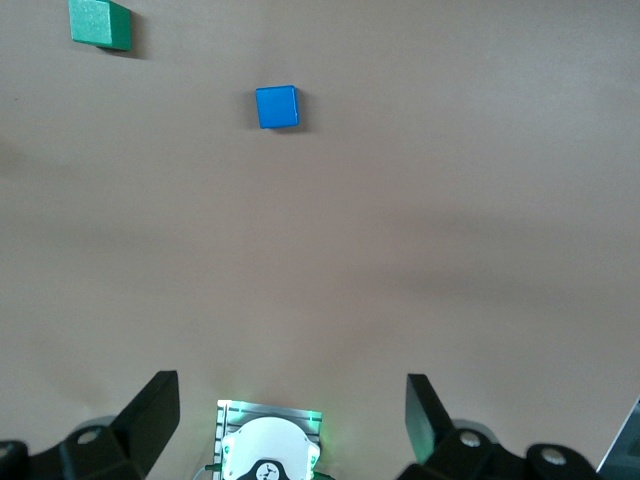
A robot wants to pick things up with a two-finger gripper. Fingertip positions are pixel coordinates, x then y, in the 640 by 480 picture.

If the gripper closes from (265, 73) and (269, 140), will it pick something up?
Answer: Yes

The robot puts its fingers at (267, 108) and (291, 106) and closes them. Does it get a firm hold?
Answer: No

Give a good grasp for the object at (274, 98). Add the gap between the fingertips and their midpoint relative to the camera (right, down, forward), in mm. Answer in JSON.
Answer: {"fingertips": [[252, 109], [306, 105]], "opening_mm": 71, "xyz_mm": [-57, -178, 513]}

